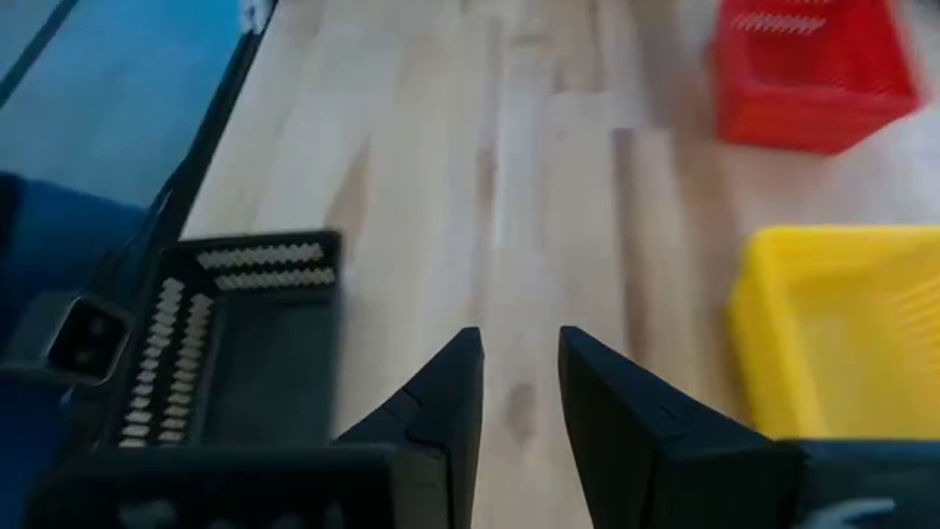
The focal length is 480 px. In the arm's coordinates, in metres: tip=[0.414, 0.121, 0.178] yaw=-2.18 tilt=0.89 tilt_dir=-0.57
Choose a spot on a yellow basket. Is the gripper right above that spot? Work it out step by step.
Yellow basket: pixel (843, 332)
Where the gripper would land: (515, 463)
Gap right in the image ≈ 0.206 m
Gap up in the image ≈ 0.073 m
Image right, in the arm's axes = (cos(yaw), sin(yaw)) = (cos(-2.18), sin(-2.18)) = (-0.572, -0.820)
Image up, in the arm's axes = (-sin(yaw), cos(yaw)) = (0.820, -0.572)
Move = gap right × image right + gap up × image up = 0.206 × (-0.572, -0.820) + 0.073 × (0.820, -0.572) = (-0.058, -0.211) m
Goal = tip + move = (0.414, 0.121) + (-0.058, -0.211) = (0.356, -0.090) m
Length of the move = √((-0.058)² + (-0.211)²) = 0.219 m
Lined up (within 0.02 m)? 0.219 ≥ 0.02, so no
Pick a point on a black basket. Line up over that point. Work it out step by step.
Black basket: pixel (235, 346)
Where the gripper would land: (515, 463)
Gap right in the image ≈ -0.173 m
Gap up in the image ≈ 0.067 m
Image right, in the arm's axes = (cos(yaw), sin(yaw)) = (cos(-2.18), sin(-2.18)) = (-0.572, -0.820)
Image up, in the arm's axes = (-sin(yaw), cos(yaw)) = (0.820, -0.572)
Move = gap right × image right + gap up × image up = -0.173 × (-0.572, -0.820) + 0.067 × (0.820, -0.572) = (0.154, 0.104) m
Goal = tip + move = (0.414, 0.121) + (0.154, 0.104) = (0.568, 0.225) m
Length of the move = √(0.154² + 0.104²) = 0.186 m
Lined up already (within 0.02 m)? 0.186 ≥ 0.02, so no
